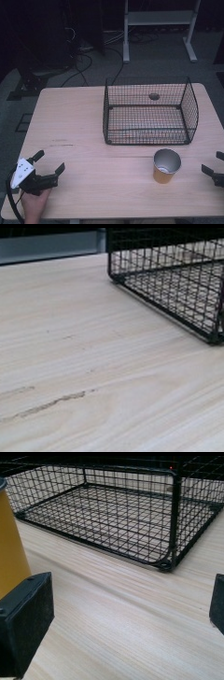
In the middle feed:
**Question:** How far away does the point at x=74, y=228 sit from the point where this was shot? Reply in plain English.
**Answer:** The distance from the camera to the point at x=74, y=228 is 207.6 cm.

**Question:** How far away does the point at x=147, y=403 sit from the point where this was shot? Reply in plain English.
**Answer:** The distance from the camera to the point at x=147, y=403 is 22.5 cm.

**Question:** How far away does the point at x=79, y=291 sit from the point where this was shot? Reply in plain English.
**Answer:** The distance from the camera to the point at x=79, y=291 is 41.0 cm.

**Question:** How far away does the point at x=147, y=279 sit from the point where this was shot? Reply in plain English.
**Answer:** The distance from the camera to the point at x=147, y=279 is 44.7 cm.

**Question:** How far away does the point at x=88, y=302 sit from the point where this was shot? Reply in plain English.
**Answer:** The distance from the camera to the point at x=88, y=302 is 37.7 cm.

